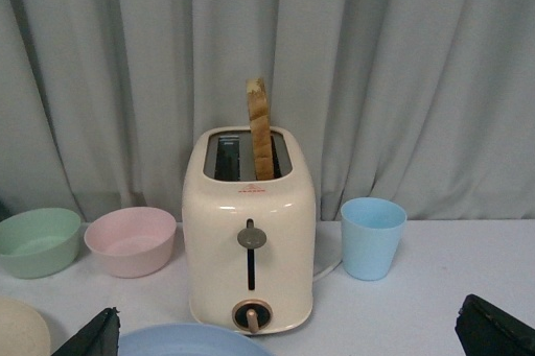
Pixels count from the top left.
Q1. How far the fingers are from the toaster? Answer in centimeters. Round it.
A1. About 26 centimeters.

